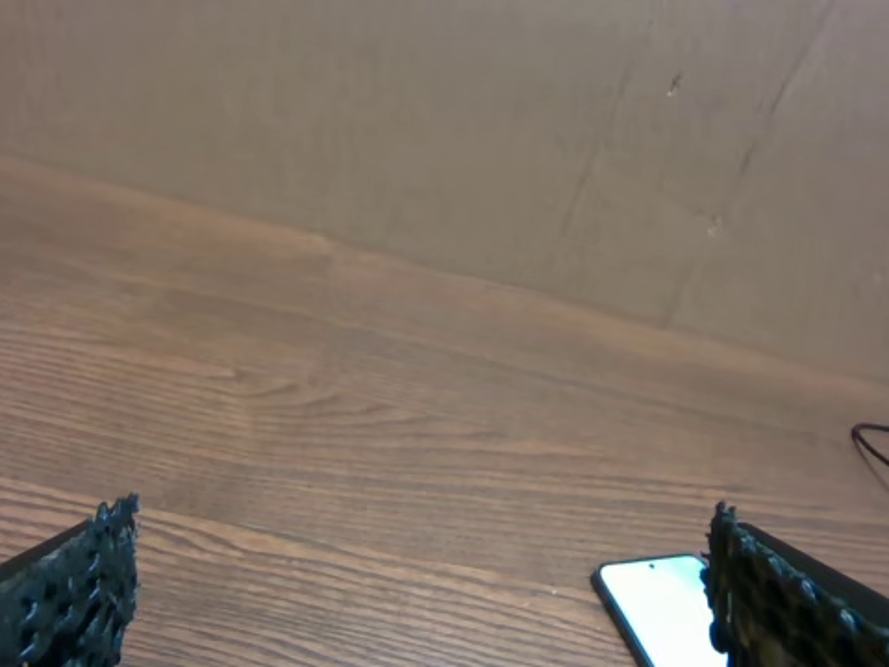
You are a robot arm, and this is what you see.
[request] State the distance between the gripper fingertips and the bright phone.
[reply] 27.3 cm
